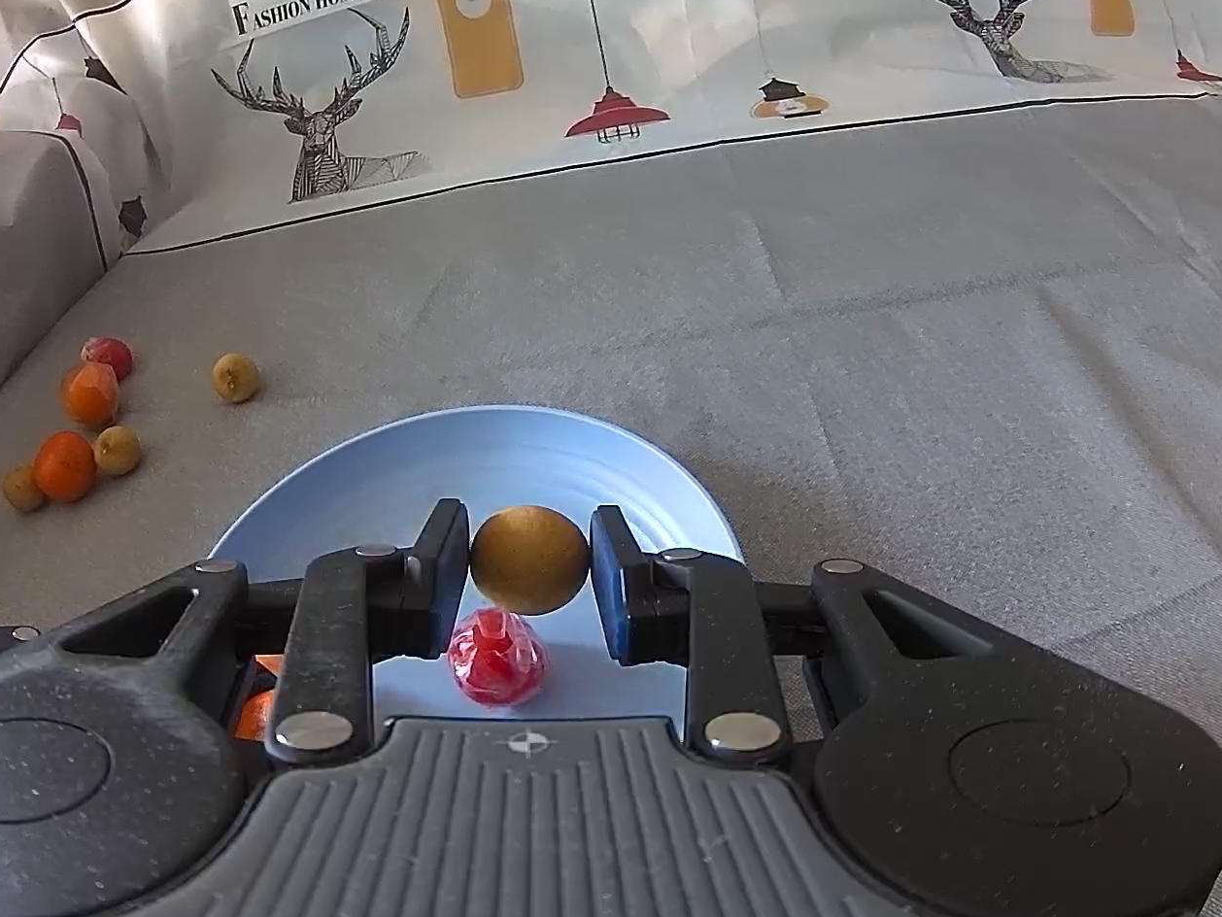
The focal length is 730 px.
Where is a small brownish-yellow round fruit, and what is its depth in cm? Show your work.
Location: (528, 550)
Endpoints: (511, 610), (548, 509)
Apparent size = √((548 − 511)² + (610 − 509)²) = 108 px
Actual size ≈ 2.0 cm
Depth = focal length × actual size ÷ apparent size = 730 × 2.0 ÷ 108 = 13.5 cm
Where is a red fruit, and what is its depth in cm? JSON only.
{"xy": [496, 656], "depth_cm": 20.2}
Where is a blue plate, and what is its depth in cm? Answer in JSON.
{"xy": [378, 485], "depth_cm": 29.0}
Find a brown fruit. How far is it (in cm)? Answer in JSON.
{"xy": [21, 493], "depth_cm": 32.6}
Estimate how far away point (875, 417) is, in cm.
27.8
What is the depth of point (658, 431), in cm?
30.2
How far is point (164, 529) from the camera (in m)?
0.310
